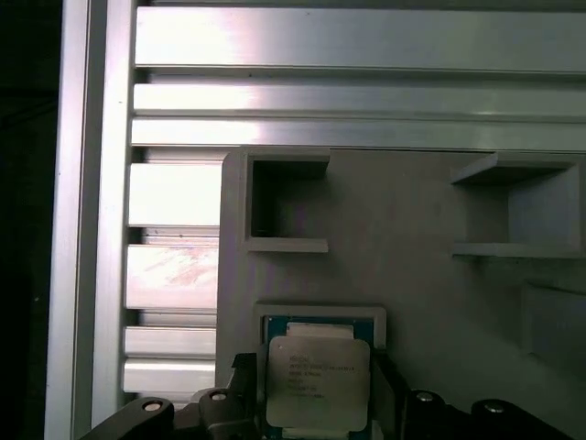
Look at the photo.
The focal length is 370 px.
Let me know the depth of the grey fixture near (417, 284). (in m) About 0.168 m from the camera.
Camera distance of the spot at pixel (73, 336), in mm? The camera is 175 mm from the spot at pixel (73, 336).
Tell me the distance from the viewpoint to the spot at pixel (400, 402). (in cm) Its depth is about 11.7 cm.
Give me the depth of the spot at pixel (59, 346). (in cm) Maybe 17.5 cm.
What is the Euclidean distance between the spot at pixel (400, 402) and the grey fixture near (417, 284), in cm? About 6.4 cm, straight-line.
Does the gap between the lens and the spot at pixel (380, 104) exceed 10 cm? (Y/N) Y
